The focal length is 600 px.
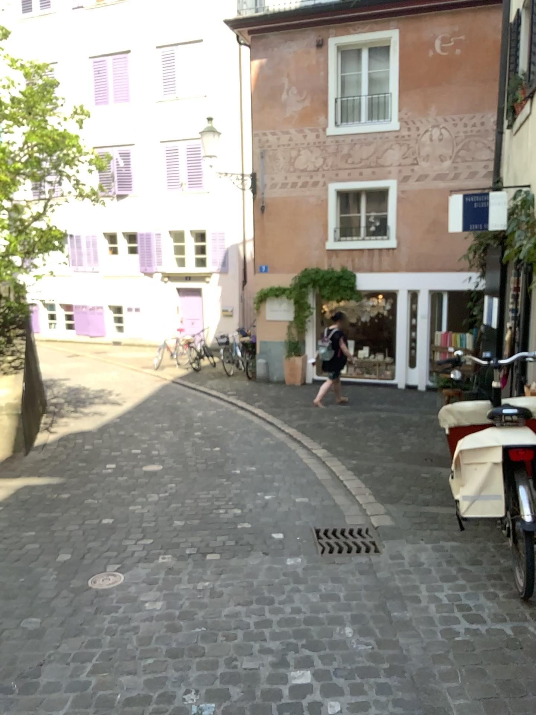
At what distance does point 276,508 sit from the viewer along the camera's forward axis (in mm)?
4414

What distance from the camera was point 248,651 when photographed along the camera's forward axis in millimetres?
2535

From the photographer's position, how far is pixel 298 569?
3355 millimetres

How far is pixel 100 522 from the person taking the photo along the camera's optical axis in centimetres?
418

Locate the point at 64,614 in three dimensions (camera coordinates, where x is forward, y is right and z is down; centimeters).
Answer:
(291, -100, 126)

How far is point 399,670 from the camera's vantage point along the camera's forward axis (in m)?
2.36

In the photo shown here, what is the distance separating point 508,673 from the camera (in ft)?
7.60

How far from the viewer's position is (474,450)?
2.79 metres

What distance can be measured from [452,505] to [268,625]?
199cm

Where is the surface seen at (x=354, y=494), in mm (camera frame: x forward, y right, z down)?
(4711, 672, 1092)

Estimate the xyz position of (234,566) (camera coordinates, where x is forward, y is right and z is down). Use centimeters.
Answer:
(340, -20, 120)

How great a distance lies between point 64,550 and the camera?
3.71 meters

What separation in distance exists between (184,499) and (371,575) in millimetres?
1833

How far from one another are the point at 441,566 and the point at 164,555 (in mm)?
1593

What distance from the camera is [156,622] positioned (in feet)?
9.17
